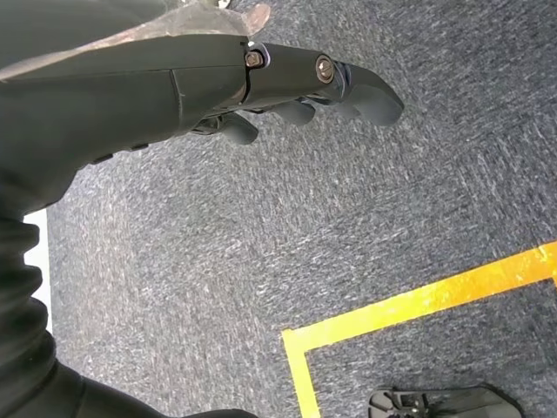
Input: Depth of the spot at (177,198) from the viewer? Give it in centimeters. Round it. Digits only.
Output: 112
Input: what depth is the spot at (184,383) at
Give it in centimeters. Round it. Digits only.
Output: 103
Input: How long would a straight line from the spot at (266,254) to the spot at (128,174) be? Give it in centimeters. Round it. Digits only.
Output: 68
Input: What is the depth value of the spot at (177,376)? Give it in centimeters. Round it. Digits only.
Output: 105
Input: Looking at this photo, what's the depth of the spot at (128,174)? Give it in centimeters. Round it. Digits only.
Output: 130
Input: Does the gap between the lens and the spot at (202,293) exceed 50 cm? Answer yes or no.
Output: yes
